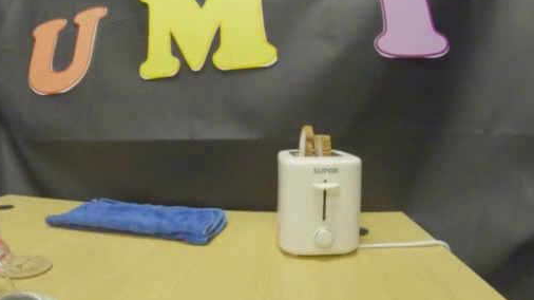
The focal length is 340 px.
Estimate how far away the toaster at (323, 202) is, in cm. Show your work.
Real span ≈ 12.3 cm
Edge pixels: (278, 202), (360, 202)
Span in the image = 360 - 278 = 82 px
Depth = focal length · real span / span in the image = 340 · 12.3 / 82 = 51.0 cm
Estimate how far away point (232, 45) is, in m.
0.712
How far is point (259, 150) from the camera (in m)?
0.718
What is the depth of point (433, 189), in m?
0.608
